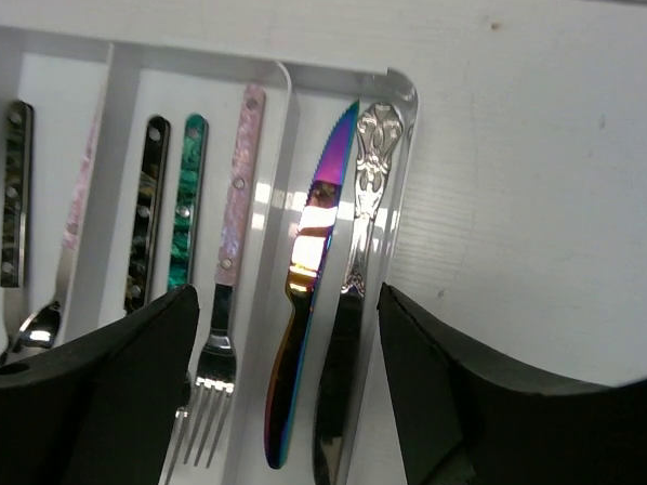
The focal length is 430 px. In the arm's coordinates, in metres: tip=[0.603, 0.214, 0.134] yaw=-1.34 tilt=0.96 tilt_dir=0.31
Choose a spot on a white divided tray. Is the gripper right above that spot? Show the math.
White divided tray: at (56, 73)
Spot straight below the gripper: (313, 287)
Error right in the picture ≈ -0.161 m
Error up in the picture ≈ 0.131 m
Picture right, in the arm's axes = (cos(yaw), sin(yaw)) = (cos(-1.34), sin(-1.34)) = (0.229, -0.973)
Picture up, in the arm's axes = (-sin(yaw), cos(yaw)) = (0.973, 0.229)
Move = error right · picture right + error up · picture up = -0.161 · (0.229, -0.973) + 0.131 · (0.973, 0.229) = (0.091, 0.187) m
Goal = tip + move = (0.603, 0.214) + (0.091, 0.187) = (0.694, 0.401) m
Distance to move = √(0.091² + 0.187²) = 0.208 m
Lined up (within 0.02 m)? 0.208 ≥ 0.02, so no
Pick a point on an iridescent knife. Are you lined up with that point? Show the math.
Iridescent knife: at (311, 246)
Spot straight below the gripper: (313, 287)
Error right in the picture ≈ -0.002 m
Error up in the picture ≈ 0.024 m
Picture right, in the arm's axes = (cos(yaw), sin(yaw)) = (cos(-1.34), sin(-1.34)) = (0.229, -0.973)
Picture up, in the arm's axes = (-sin(yaw), cos(yaw)) = (0.973, 0.229)
Move = error right · picture right + error up · picture up = -0.002 · (0.229, -0.973) + 0.024 · (0.973, 0.229) = (0.023, 0.007) m
Goal = tip + move = (0.603, 0.214) + (0.023, 0.007) = (0.626, 0.221) m
Distance to move = √(0.023² + 0.007²) = 0.024 m
Lined up (within 0.02 m)? 0.024 ≥ 0.02, so no
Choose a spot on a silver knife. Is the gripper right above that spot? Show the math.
Silver knife: at (378, 127)
Spot straight below the gripper: (313, 287)
Error right in the picture ≈ 0.036 m
Error up in the picture ≈ 0.091 m
Picture right, in the arm's axes = (cos(yaw), sin(yaw)) = (cos(-1.34), sin(-1.34)) = (0.229, -0.973)
Picture up, in the arm's axes = (-sin(yaw), cos(yaw)) = (0.973, 0.229)
Move = error right · picture right + error up · picture up = 0.036 · (0.229, -0.973) + 0.091 · (0.973, 0.229) = (0.097, -0.014) m
Goal = tip + move = (0.603, 0.214) + (0.097, -0.014) = (0.700, 0.200) m
Distance to move = √(0.097² + (-0.014)²) = 0.098 m
Lined up (within 0.02 m)? 0.098 ≥ 0.02, so no
